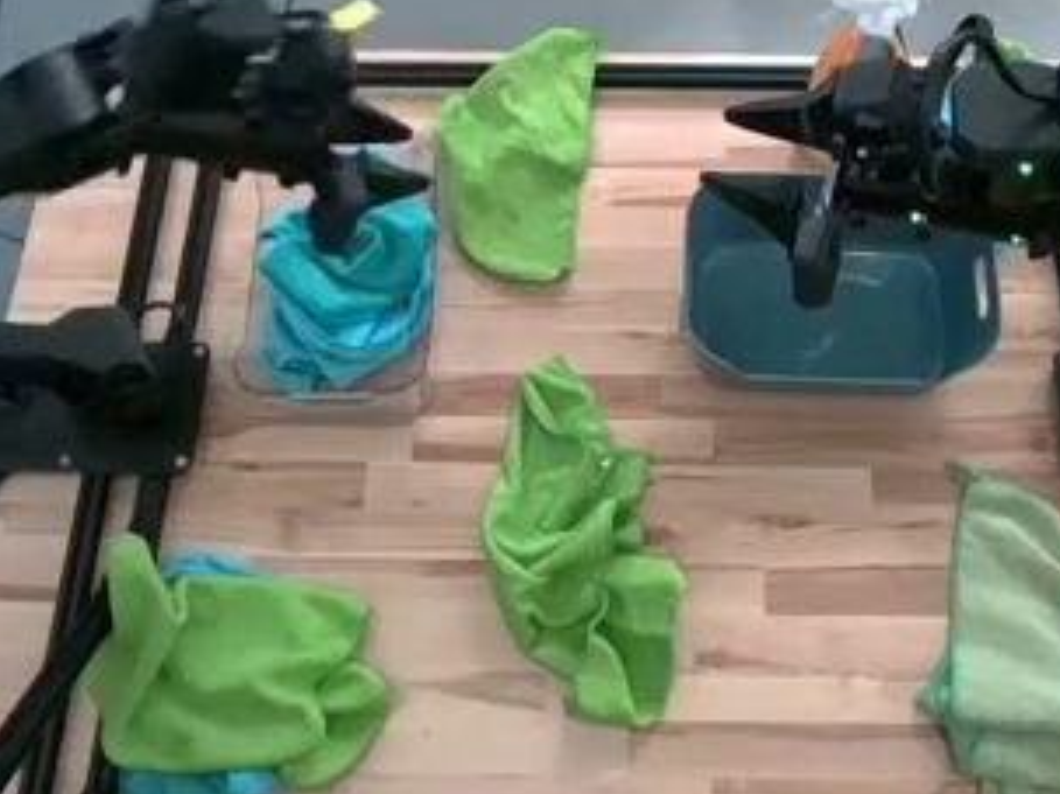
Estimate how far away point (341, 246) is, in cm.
75.3
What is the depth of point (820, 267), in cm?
63.4
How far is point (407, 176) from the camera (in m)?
0.808
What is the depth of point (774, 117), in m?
0.729
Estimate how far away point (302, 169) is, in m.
0.778
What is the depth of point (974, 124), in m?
0.582
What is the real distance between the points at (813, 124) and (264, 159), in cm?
36.9
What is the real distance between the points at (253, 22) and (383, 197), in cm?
16.9
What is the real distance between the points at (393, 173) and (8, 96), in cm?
24.6
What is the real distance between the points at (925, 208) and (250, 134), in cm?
43.8
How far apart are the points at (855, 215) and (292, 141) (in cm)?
37.9
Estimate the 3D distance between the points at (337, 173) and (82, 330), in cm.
31.6
